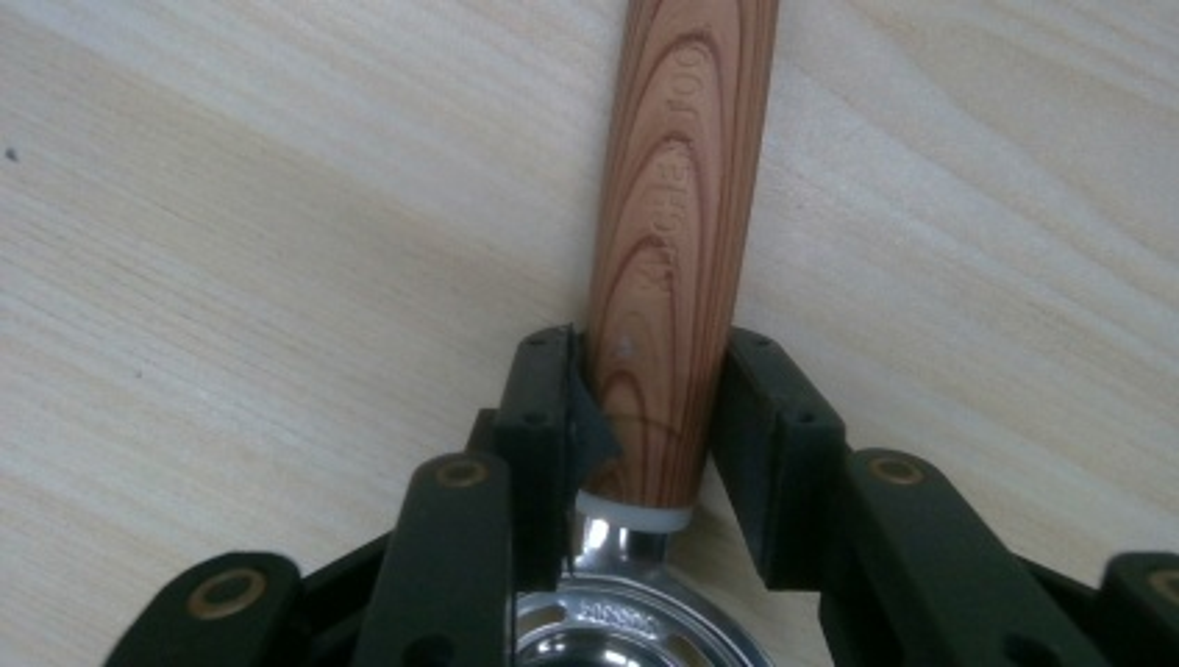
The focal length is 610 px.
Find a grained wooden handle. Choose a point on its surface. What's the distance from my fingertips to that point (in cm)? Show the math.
Where the fingertips would meet: pixel (636, 368), depth ≈ 11.2 cm
Grained wooden handle: pixel (699, 51), depth ≈ 7.8 cm
Ahead = object depth - fingertip depth = 7.8 - 11.2 = -3.4 cm
Right of the fingertips ≈ 0.6 cm
Down from the fingertips ≈ -4.3 cm
Straight-line distance = sqrt(ahead^2 + right^2 + down^2) = sqrt((-3.4)^2 + 0.6^2 + (-4.3)^2) = 5.5 cm
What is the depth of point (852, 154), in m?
0.11
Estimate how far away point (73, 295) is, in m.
0.12
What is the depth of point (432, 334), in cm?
11.5
